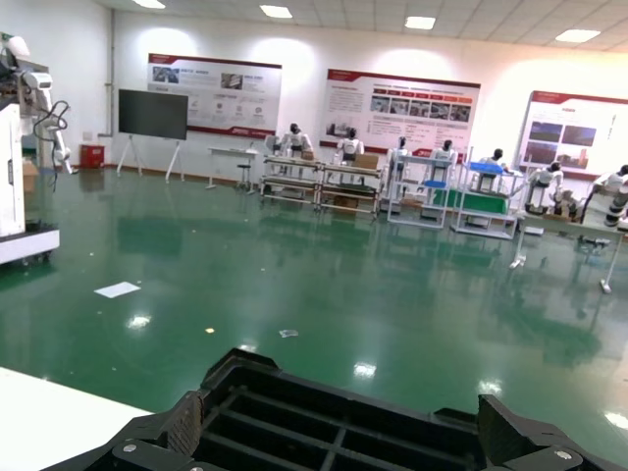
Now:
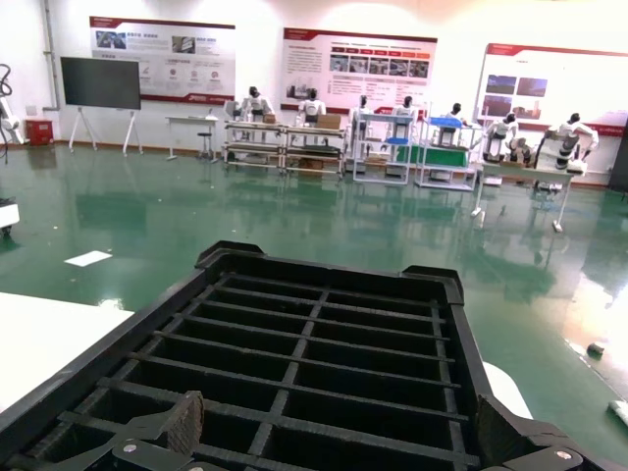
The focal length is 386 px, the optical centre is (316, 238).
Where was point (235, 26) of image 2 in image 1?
[281, 66]
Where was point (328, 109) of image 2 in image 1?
[366, 148]
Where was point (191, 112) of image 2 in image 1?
[233, 144]
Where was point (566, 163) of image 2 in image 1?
[617, 220]
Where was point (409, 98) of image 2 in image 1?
[449, 142]
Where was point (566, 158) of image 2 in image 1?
[617, 215]
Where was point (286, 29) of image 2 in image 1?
[330, 70]
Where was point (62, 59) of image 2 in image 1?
[120, 91]
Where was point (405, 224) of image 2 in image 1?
[439, 270]
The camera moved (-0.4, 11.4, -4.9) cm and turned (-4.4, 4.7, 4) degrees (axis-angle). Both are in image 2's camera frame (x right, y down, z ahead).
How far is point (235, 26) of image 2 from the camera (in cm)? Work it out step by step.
In image 1: (281, 66)
Lens distortion: small
Corrected for the turn = (281, 66) rotated by (4.4, -4.7, -4) degrees = (233, 31)
Disparity in y = 31 - 26 = 5 px, too small to triangulate
Depth by eye ≈ 619.8 cm
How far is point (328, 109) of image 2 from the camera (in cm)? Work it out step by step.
In image 1: (366, 148)
Lens distortion: small
Corrected for the turn = (366, 148) rotated by (4.4, -4.7, -4) degrees = (327, 115)
Disparity in y = 115 - 109 = 6 px, too small to triangulate
Depth by eye ≈ 638.9 cm
